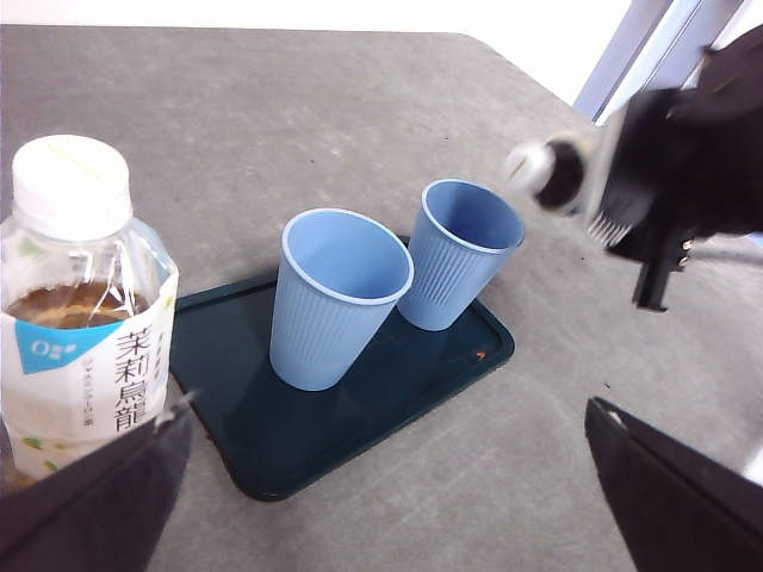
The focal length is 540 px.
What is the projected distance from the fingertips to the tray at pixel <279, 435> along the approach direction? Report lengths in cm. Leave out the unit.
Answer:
18.9
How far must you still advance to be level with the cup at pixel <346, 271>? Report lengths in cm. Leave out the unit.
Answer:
25.3
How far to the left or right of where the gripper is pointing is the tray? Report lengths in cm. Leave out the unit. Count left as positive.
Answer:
+7.3
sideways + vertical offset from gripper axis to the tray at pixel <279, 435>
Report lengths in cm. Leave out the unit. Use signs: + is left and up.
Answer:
[+7.3, -14.1]
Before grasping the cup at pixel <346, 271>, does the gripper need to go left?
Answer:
Yep.
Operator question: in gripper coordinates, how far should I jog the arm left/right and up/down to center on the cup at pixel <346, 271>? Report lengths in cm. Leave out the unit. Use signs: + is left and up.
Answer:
[+3.2, -5.1]
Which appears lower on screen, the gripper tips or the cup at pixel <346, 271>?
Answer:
The gripper tips.
